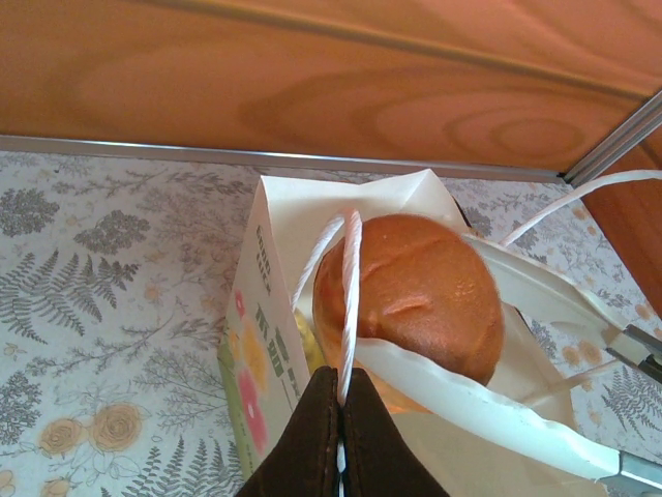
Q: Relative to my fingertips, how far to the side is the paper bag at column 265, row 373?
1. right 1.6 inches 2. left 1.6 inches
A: 2.
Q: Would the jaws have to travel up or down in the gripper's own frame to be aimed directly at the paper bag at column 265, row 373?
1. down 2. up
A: 1.
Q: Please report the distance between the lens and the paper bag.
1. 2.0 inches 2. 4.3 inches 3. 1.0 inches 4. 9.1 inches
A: 4.
